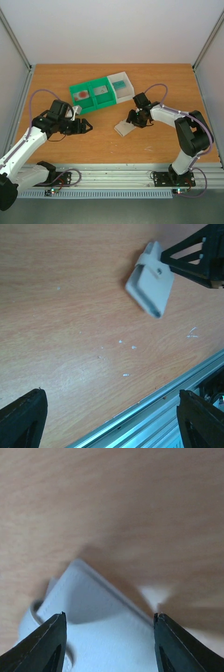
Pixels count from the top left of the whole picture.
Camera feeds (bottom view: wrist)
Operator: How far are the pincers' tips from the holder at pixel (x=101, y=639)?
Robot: About 2.0 cm
